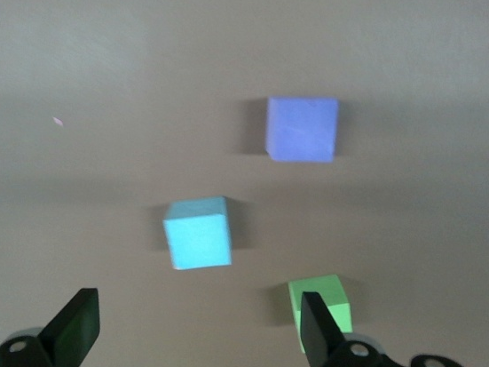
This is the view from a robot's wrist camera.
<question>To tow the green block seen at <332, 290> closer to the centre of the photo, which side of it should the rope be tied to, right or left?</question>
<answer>left</answer>
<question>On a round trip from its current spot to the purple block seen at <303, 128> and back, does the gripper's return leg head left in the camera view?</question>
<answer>yes</answer>
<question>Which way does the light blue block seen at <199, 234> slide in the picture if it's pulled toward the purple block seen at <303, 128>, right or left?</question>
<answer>right</answer>
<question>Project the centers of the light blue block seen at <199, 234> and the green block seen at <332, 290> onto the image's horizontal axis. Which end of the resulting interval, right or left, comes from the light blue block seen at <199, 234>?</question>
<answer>left</answer>
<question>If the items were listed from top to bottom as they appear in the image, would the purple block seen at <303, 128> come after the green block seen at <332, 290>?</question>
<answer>no</answer>
